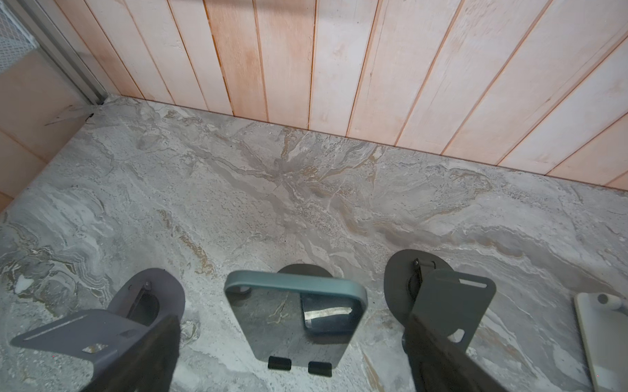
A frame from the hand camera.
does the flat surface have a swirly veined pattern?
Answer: Yes, it has swirly veins all over it.
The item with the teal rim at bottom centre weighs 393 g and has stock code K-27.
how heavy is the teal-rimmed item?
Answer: 393 g
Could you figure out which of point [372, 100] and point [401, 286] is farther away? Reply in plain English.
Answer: Checking point [372, 100] against point [401, 286], the farther from the camera turns out to be point [372, 100].
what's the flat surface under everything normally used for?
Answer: It's normally used for putting things on or working on.
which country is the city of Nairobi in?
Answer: Kenya
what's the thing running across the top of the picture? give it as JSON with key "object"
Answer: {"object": "wall of vertical planks"}
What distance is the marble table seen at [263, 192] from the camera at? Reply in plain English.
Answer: The estimated depth of the marble table seen at [263, 192] from the camera is 31.8 cm.
